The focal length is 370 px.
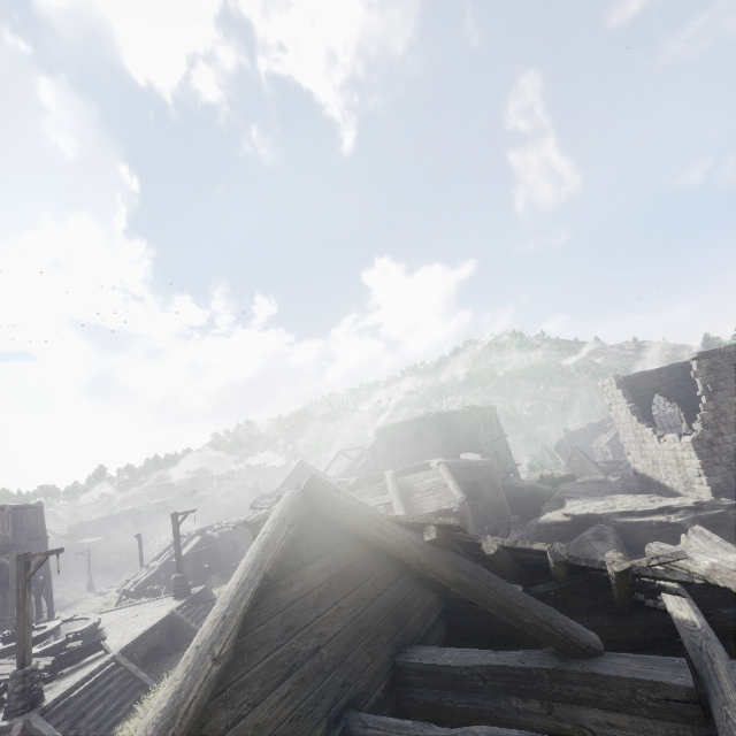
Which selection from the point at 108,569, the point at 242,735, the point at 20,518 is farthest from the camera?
the point at 108,569

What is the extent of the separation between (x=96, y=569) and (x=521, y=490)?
68.5 metres

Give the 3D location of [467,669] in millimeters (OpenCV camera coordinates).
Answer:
(1496, 4541, 5535)

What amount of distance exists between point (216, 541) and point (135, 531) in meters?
56.6

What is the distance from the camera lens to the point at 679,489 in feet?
64.1

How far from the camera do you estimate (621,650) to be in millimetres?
6695

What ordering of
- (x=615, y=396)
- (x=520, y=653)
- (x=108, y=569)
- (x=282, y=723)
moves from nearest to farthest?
(x=282, y=723), (x=520, y=653), (x=615, y=396), (x=108, y=569)

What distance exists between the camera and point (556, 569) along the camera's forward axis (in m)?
4.73

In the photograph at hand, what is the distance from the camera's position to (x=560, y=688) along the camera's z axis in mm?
4938

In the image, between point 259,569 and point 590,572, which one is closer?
point 259,569

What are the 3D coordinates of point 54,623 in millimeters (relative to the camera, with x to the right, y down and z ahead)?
(-15235, 12440, 17891)

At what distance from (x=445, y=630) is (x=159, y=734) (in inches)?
257

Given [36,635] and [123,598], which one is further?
[123,598]

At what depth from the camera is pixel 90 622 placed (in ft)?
59.0

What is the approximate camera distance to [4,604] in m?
27.2

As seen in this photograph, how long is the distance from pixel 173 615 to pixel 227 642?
19953mm

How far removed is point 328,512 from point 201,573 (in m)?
35.5

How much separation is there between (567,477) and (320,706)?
1396 inches

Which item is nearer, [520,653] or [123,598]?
[520,653]

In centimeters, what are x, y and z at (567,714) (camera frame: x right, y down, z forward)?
(261, 454, 482)

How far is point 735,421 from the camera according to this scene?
17875mm

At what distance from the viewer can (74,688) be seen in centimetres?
1285

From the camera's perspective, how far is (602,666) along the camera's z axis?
4.84 meters
